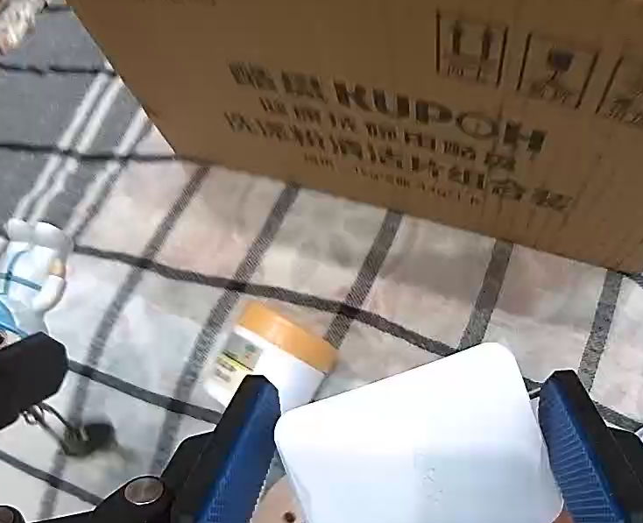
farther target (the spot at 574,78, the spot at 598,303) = the spot at 598,303
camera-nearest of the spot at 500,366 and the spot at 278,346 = the spot at 500,366
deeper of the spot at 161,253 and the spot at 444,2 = the spot at 161,253
